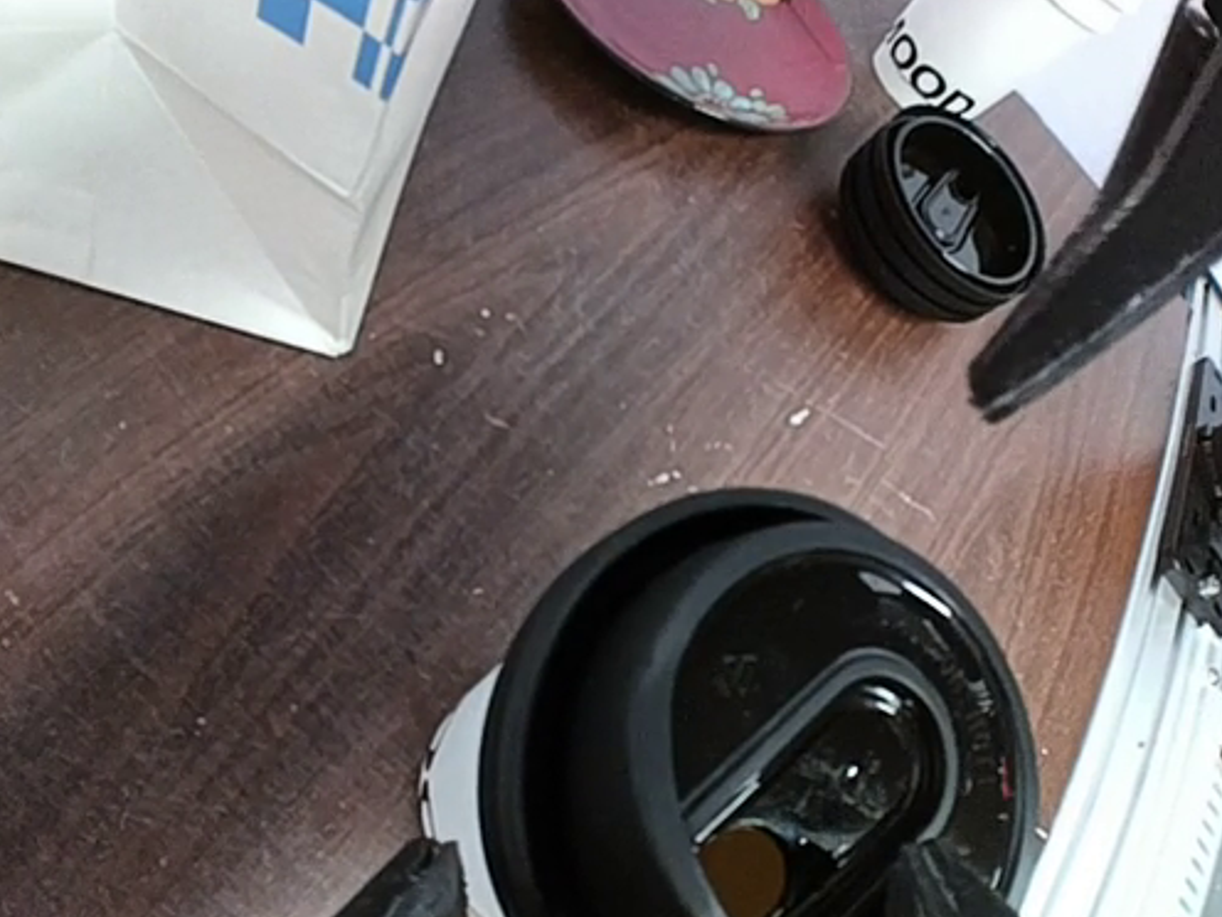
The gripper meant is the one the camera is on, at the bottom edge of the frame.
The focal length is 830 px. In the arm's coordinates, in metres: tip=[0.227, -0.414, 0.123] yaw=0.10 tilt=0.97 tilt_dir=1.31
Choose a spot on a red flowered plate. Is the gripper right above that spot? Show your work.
Red flowered plate: at (693, 1)
Going straight down, the gripper lands at: (679, 886)
Gap right in the image ≈ 0.053 m
Gap up in the image ≈ 0.342 m
Image right, in the arm's axes = (cos(yaw), sin(yaw)) = (cos(0.10), sin(0.10)) = (0.995, 0.100)
Image up, in the arm's axes = (-sin(yaw), cos(yaw)) = (-0.100, 0.995)
Move = gap right × image right + gap up × image up = 0.053 × (0.995, 0.100) + 0.342 × (-0.100, 0.995) = (0.019, 0.346) m
Goal = tip + move = (0.227, -0.414) + (0.019, 0.346) = (0.246, -0.068) m
Length of the move = √(0.019² + 0.346²) = 0.347 m
Lined up (within 0.02 m)? 0.347 ≥ 0.02, so no
